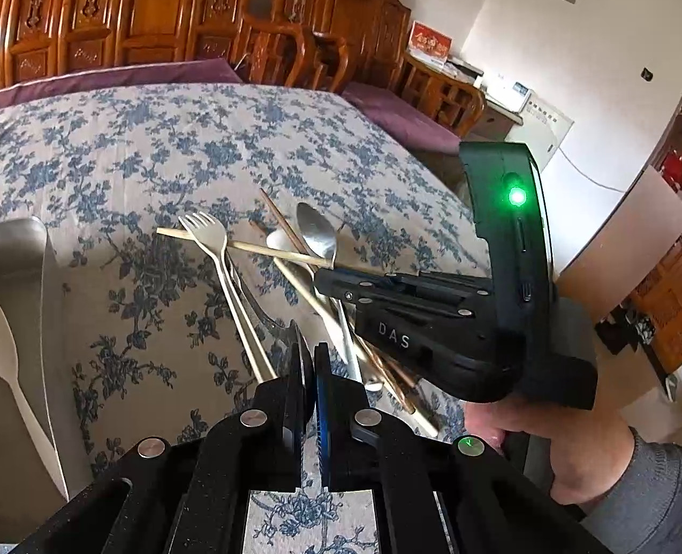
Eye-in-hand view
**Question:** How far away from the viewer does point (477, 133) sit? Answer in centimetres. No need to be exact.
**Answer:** 140 cm

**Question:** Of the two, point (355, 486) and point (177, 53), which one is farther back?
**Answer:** Point (177, 53)

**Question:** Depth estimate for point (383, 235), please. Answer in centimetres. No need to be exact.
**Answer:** 37 cm

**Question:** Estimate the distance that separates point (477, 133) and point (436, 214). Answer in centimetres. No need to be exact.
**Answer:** 125 cm

